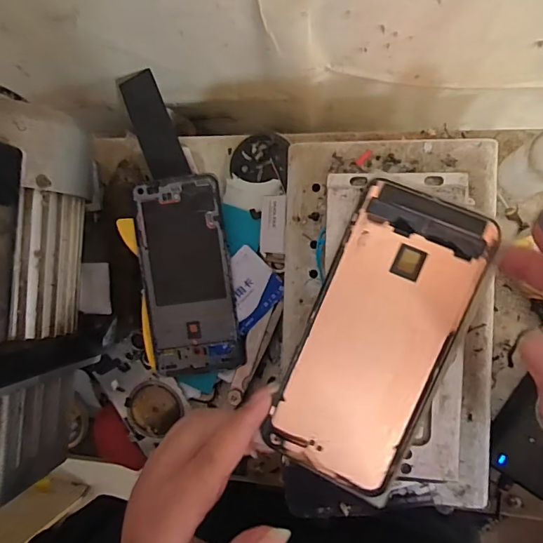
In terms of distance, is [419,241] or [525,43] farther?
[525,43]

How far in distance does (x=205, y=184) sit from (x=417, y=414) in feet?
0.772

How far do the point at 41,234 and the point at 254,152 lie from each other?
18.2cm

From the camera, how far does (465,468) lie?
282mm

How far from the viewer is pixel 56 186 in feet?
1.019

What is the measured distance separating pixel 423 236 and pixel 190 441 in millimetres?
169

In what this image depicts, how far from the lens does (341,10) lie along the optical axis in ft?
1.006

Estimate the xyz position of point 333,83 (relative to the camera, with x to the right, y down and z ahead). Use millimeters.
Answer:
(58, -174, 408)

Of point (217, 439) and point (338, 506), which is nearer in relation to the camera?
point (217, 439)

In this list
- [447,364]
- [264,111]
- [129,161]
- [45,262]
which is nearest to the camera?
[447,364]

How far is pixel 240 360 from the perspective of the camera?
37.4cm

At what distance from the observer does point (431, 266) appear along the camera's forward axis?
23.4cm

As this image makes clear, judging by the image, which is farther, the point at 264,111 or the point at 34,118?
the point at 264,111

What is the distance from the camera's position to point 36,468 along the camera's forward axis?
1.041ft

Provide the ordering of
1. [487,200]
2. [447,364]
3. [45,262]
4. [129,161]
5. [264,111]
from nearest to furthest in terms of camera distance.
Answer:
[447,364], [487,200], [45,262], [129,161], [264,111]

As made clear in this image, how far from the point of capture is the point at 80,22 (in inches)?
13.10

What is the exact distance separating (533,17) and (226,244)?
27.3 cm

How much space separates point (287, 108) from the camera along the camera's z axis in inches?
18.48

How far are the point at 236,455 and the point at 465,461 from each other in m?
0.152

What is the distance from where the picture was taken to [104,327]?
396mm

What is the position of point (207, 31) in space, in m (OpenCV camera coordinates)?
(-0.050, -0.188, 0.344)

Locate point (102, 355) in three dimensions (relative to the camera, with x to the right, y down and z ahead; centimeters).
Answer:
(-14.7, 7.3, 38.4)

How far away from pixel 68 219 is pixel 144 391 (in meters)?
0.166
